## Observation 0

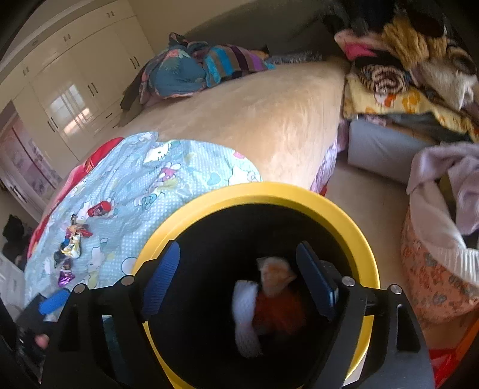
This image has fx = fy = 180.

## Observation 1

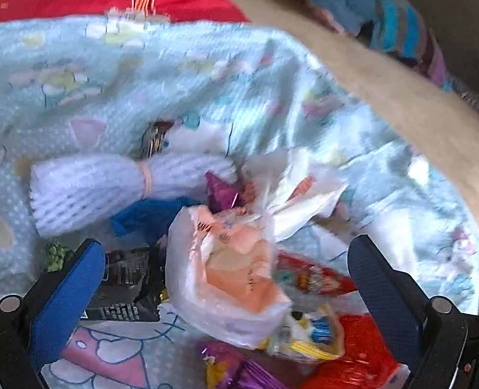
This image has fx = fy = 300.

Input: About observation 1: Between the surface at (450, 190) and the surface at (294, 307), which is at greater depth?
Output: surface at (450, 190)
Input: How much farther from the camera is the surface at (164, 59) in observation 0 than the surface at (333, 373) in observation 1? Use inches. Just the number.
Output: 27.9
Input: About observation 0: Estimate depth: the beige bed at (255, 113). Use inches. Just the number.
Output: 18.0
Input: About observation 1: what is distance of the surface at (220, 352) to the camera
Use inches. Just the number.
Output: 6.2
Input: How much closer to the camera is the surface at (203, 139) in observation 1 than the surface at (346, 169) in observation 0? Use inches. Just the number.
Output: 19.8
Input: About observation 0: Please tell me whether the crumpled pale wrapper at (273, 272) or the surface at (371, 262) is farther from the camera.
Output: crumpled pale wrapper at (273, 272)
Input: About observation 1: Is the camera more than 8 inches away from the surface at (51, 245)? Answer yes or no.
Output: no
